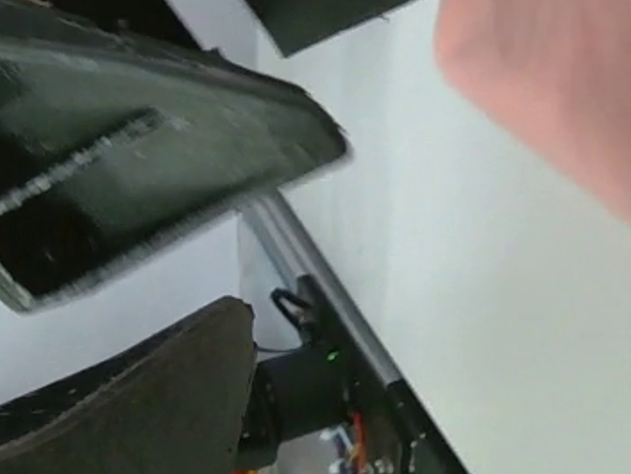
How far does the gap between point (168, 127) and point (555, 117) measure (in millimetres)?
193

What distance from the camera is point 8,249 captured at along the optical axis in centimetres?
17.6

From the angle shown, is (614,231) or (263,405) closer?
(614,231)

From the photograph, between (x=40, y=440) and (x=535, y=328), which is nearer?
(x=40, y=440)

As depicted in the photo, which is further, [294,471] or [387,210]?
[294,471]

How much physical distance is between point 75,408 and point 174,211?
77mm

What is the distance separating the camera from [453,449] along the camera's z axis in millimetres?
479

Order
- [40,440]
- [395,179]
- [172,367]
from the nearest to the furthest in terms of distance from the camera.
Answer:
[40,440] < [172,367] < [395,179]

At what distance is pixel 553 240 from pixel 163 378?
0.794 ft

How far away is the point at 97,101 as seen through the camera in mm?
157

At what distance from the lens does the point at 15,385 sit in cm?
87.1

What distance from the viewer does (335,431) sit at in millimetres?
687

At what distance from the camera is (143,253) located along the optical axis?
6.70 inches

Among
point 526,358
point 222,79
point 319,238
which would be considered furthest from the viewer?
point 319,238

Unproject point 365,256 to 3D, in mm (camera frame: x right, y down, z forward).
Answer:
(36, 13, 538)

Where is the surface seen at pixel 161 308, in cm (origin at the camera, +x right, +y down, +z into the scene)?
(-16.2, 7.8, 90.0)

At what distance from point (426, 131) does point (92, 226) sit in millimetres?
265

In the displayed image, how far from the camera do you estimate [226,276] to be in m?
0.907

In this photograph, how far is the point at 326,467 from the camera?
2.408 ft

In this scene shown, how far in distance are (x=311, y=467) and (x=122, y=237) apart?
65.3 cm

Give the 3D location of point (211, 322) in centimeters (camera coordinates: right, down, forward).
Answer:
(-1.6, 1.4, 13.1)

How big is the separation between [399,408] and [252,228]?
1.129 feet

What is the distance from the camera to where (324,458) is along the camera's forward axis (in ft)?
2.424
